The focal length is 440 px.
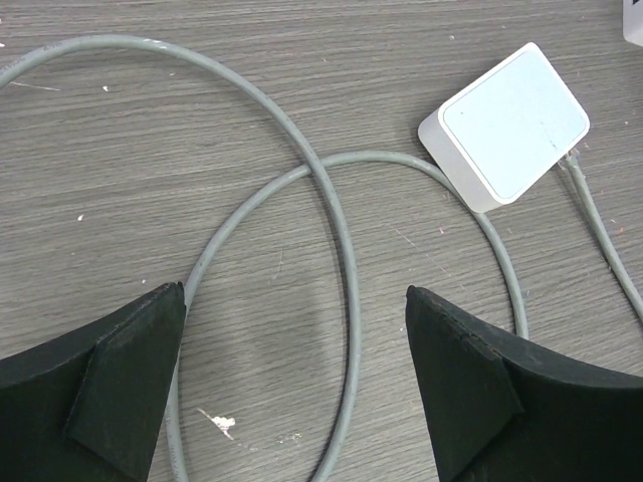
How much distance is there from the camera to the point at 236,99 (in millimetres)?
248

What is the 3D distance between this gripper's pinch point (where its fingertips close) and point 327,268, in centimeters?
9.7

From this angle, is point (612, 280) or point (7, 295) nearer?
point (7, 295)

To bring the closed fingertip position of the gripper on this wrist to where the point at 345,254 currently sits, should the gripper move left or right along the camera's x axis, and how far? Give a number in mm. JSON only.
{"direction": "right", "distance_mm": 22}

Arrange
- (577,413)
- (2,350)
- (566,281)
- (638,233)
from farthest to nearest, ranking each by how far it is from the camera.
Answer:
1. (638,233)
2. (566,281)
3. (2,350)
4. (577,413)

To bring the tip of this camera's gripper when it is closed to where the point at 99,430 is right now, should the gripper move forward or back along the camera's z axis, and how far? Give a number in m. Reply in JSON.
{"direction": "back", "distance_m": 0.064}

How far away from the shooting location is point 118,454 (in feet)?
0.31

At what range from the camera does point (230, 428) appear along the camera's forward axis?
0.22 meters

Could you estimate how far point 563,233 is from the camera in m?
0.29

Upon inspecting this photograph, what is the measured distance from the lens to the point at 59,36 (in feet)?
0.74

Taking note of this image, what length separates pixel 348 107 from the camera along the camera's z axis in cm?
26.7

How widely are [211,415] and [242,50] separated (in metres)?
0.20

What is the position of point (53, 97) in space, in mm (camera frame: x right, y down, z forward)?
(-141, -75, 221)

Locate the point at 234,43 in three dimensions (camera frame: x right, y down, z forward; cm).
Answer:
(-5.1, -11.7, 25.4)

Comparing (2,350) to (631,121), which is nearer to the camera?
(2,350)

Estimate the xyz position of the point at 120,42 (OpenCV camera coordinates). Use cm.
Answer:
(-10.1, -9.9, 21.1)

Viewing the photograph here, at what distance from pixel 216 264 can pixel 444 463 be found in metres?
0.15

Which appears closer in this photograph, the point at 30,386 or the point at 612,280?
the point at 30,386

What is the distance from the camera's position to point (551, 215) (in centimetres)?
29.4

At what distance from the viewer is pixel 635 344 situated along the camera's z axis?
294 millimetres

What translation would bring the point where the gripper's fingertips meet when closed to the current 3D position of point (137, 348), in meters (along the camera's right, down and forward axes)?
(-0.036, 0.008, -0.045)

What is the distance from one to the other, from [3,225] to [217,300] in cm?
11.1

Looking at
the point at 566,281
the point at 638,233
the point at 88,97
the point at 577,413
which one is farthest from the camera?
the point at 638,233

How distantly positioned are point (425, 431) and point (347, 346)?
0.215 ft

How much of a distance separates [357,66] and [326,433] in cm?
21.7

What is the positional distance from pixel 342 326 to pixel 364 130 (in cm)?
11.9

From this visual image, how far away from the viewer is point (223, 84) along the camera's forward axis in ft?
0.81
